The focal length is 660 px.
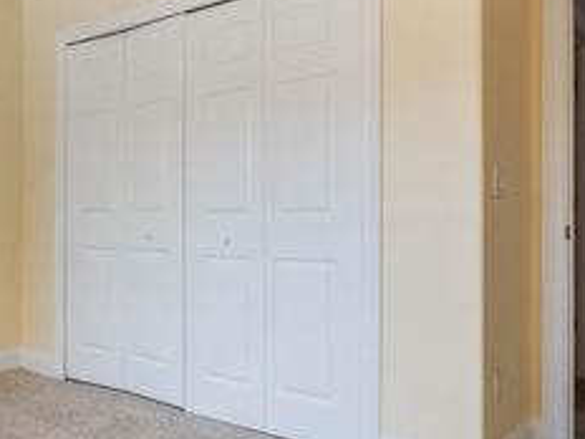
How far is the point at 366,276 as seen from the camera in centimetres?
297

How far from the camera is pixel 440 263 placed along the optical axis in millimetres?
2846

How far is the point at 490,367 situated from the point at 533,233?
2.59 ft

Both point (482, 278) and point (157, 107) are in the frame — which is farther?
point (157, 107)

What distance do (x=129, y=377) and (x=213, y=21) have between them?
2.02 meters

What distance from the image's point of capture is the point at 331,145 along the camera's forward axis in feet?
10.1

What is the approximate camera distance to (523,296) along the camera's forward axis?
3330 mm

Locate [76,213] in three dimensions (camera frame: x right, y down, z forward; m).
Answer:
(-1.36, -0.04, 3.96)

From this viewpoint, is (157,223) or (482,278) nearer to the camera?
(482,278)

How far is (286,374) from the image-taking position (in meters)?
3.19

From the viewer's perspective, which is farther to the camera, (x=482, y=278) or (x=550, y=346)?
(x=550, y=346)

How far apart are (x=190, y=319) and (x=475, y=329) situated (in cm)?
140

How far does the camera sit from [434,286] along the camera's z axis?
2854 millimetres

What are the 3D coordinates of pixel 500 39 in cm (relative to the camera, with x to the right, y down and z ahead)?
(76, -73, 301)

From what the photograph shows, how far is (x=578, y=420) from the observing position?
3909mm

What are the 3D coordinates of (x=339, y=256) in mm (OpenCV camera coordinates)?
(154, 158, 3060)

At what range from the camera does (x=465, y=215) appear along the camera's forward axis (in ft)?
9.21

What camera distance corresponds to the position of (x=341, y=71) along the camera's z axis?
306cm

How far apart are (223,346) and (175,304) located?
0.38 metres

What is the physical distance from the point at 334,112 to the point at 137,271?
1448 mm

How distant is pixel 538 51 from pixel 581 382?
2.40 metres
